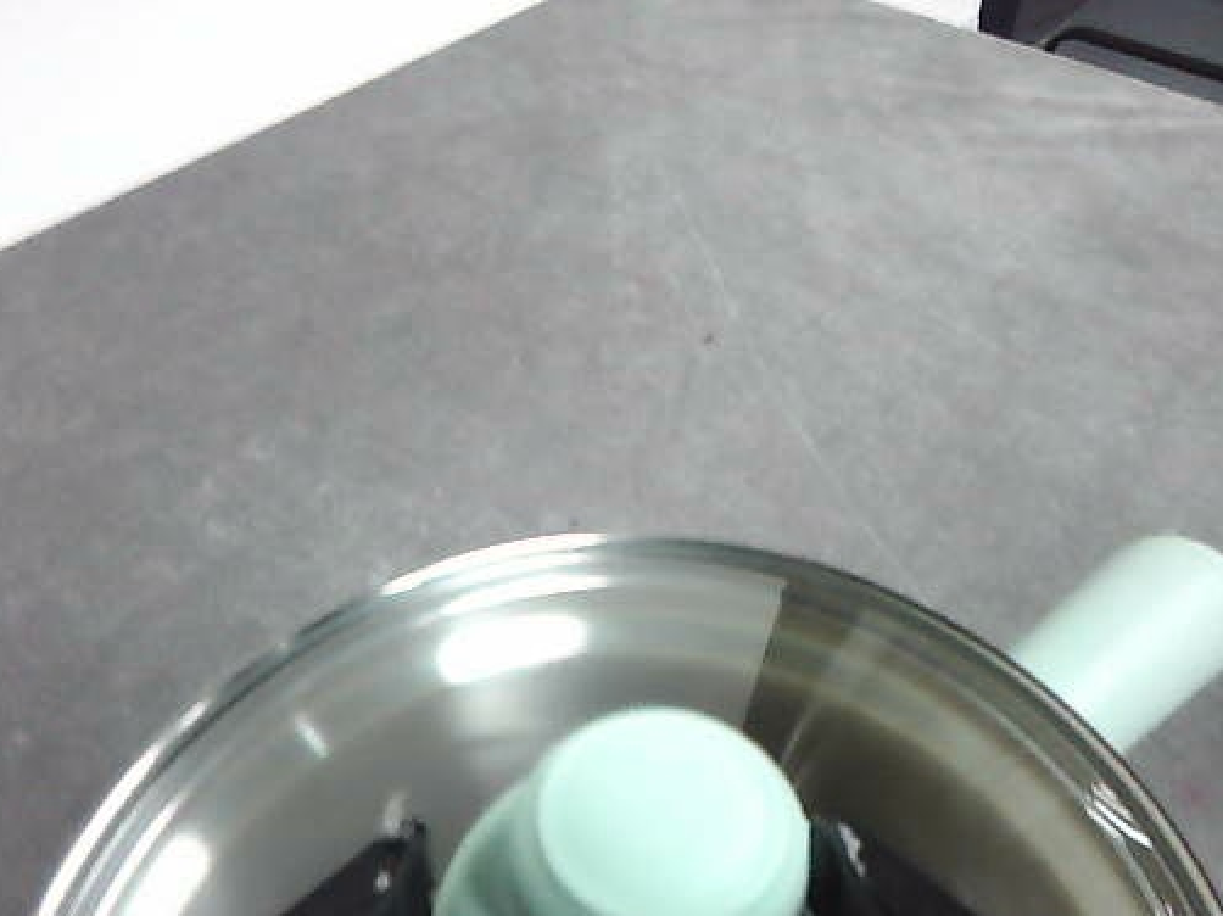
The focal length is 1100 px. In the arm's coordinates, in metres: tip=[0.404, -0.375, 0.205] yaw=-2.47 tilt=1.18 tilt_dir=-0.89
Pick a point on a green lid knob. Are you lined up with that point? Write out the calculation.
Green lid knob: pixel (641, 880)
Going straight down, the gripper lands at: (624, 809)
Gap right in the image: about 0.002 m
Gap up in the image: about -0.021 m
Image right, in the arm's axes = (cos(yaw), sin(yaw)) = (cos(-2.47), sin(-2.47)) = (-0.783, -0.622)
Image up, in the arm's axes = (-sin(yaw), cos(yaw)) = (0.622, -0.783)
Move = gap right * image right + gap up * image up = 0.002 * (-0.783, -0.622) + (-0.021) * (0.622, -0.783) = (-0.015, 0.015) m
New position = tip + move = (0.404, -0.375) + (-0.015, 0.015) = (0.389, -0.360) m
Distance to move = sqrt((-0.015)^2 + 0.015^2) = 0.021 m
Lined up (within 0.02 m)? 0.021 >= 0.02, so no
